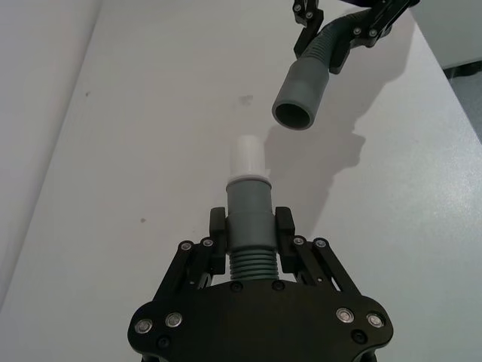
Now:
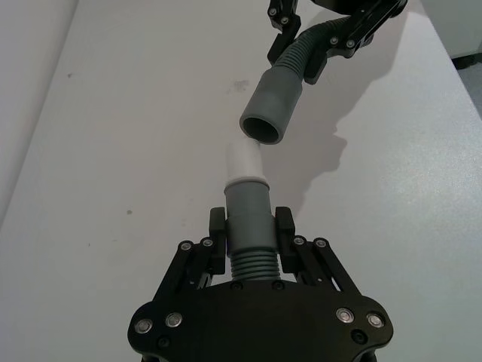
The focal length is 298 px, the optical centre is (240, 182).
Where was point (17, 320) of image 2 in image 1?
[46, 317]
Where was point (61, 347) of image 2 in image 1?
[86, 342]
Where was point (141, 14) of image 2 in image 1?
[153, 35]
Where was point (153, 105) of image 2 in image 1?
[165, 120]
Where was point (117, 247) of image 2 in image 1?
[135, 251]
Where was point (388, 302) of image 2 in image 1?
[386, 298]
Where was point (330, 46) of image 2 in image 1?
moved
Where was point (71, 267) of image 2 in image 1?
[94, 269]
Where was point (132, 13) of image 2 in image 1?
[145, 33]
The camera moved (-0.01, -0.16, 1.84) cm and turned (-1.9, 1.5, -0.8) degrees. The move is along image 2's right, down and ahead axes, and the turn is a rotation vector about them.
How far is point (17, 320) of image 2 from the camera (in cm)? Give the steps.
In image 1: (46, 317)
Lens distortion: small
Without the rotation = (46, 317) rotated by (1.9, -1.5, 0.8) degrees = (36, 305)
Shift in x = 36 − 17 = 19 px
Pixels from centre = 36 − 240 = -204 px
Depth = (focal length × move right − pixels from centre × move ahead) ÷ shift = (298 × (-0.01) − (-204) × 1.84) ÷ 19 = (-2.98 − (-375.36)) ÷ 19 = 372.38 ÷ 19 = 19.6 cm
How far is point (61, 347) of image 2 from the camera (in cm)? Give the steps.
In image 1: (86, 342)
Lens distortion: small
Without the rotation = (86, 342) rotated by (1.9, -1.5, 0.8) degrees = (77, 329)
Shift in y = 329 − 347 = -18 px
Pixels from centre = 329 − 182 = 147 px
Depth = (focal length × move down − pixels from centre × move ahead) ÷ shift = (298 × (-0.16) − 147 × 1.84) ÷ (-18) = (-47.68 − 270.48) ÷ (-18) = -318.16 ÷ (-18) = 17.7 cm
